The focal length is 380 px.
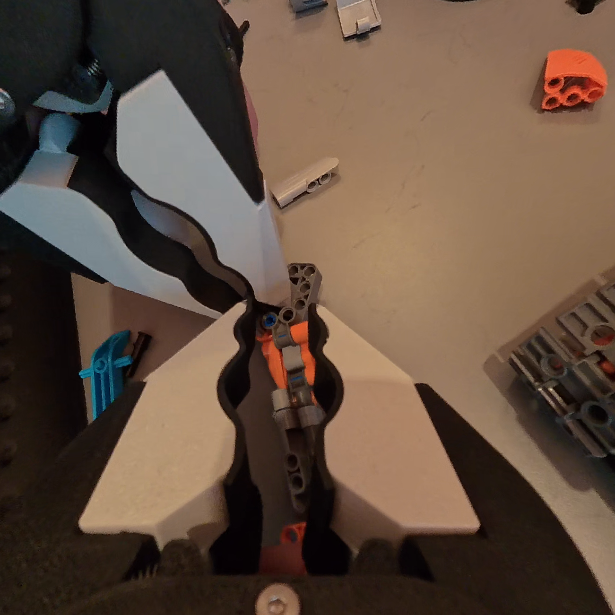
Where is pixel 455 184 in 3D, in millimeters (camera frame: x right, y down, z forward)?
(72, -58, 199)

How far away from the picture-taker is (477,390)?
151 mm

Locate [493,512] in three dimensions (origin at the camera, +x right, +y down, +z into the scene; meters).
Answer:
(0.032, 0.036, 0.064)

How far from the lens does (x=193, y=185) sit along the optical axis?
0.353 ft

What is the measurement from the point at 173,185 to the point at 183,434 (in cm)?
6.8

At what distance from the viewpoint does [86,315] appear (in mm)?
213

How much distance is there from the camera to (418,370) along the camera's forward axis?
16.0cm

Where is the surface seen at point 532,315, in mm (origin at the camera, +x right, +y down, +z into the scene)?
(90, 5, 161)

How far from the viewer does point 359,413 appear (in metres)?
0.084

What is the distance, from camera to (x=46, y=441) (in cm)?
16.2

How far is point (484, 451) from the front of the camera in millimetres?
76

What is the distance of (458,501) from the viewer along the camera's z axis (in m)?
0.066

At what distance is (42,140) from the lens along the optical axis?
11.0 centimetres
